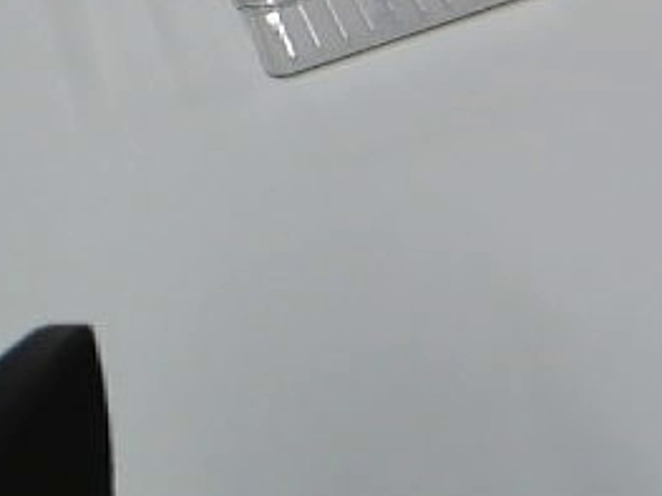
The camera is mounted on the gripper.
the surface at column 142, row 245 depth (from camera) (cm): 44
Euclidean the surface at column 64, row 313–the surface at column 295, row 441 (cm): 9
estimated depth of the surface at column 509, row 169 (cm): 44
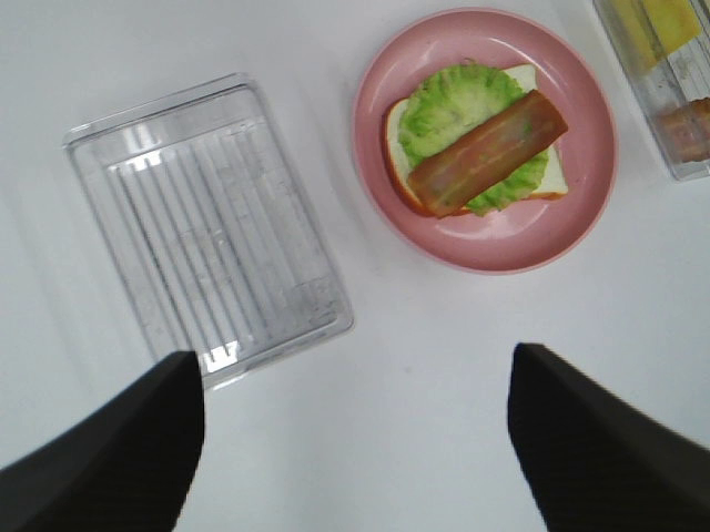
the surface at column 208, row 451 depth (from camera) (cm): 40
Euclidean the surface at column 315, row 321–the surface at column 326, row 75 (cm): 19
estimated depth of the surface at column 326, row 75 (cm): 44
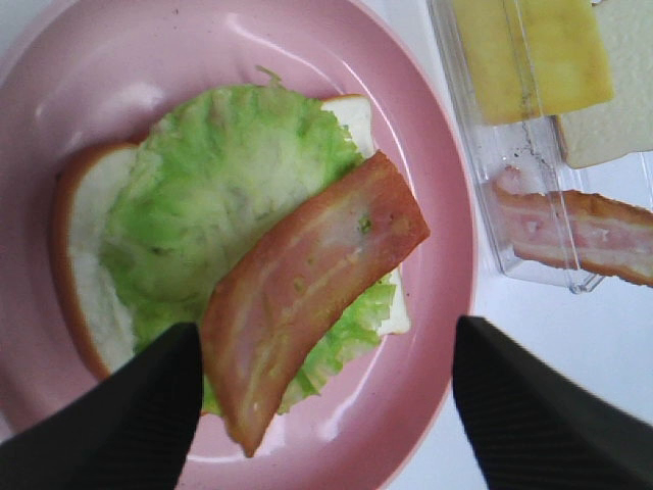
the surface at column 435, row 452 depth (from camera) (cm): 27
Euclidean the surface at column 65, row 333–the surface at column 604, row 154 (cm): 33
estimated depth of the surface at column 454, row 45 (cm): 28
